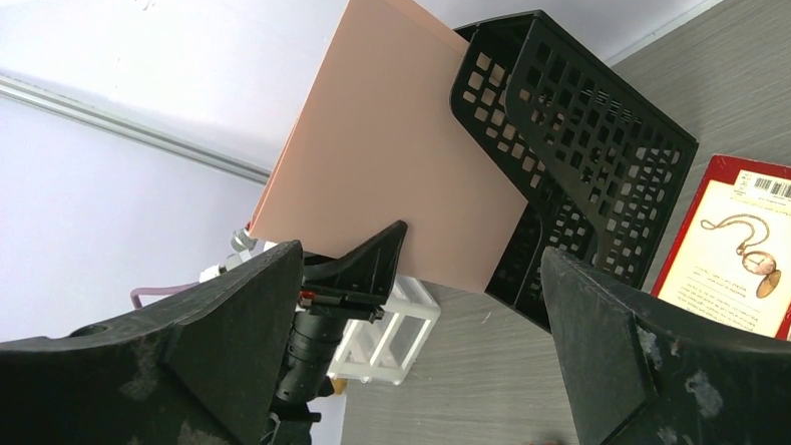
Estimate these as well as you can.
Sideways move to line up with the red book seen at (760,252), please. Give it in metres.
right by 0.291

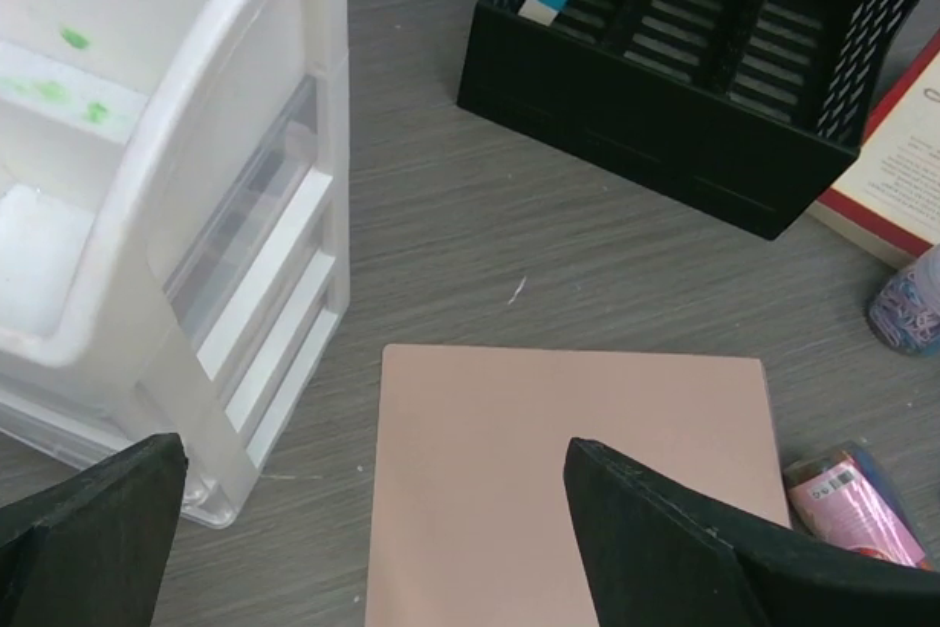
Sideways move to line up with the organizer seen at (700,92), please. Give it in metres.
right by 0.199

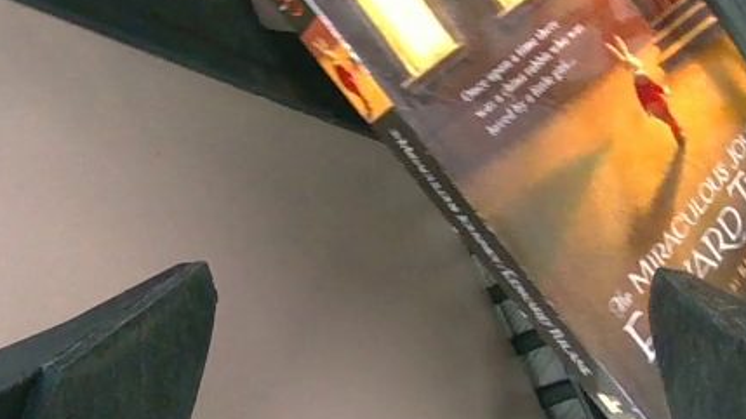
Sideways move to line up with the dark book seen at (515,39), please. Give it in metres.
right by 0.022

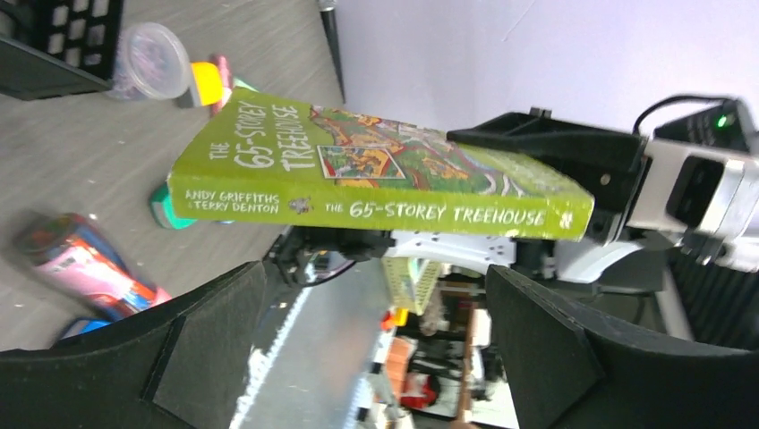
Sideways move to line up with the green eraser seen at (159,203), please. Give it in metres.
left by 0.204

